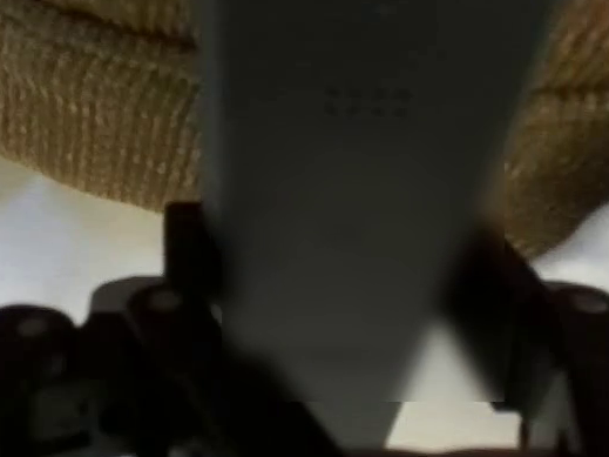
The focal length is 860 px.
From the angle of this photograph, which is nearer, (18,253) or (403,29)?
(403,29)

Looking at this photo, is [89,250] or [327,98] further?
[89,250]

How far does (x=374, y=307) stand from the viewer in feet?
0.514

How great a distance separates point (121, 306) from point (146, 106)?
7.2 centimetres

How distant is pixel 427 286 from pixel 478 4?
0.058 meters

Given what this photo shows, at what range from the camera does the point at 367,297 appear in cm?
15.4

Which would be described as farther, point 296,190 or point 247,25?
point 296,190

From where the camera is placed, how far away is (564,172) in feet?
0.642

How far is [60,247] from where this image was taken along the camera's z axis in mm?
316

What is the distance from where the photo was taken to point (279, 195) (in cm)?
13.4

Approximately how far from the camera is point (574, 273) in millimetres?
195

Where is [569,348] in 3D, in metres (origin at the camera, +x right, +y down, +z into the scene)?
(0.033, 0.015, 0.119)

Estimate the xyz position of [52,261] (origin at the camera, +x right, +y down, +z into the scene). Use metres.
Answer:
(-0.095, 0.013, 0.315)

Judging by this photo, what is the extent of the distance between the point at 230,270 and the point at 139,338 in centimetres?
3.4

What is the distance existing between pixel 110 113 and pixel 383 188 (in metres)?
0.085

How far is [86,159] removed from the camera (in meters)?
0.211

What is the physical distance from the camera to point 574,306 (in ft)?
0.436
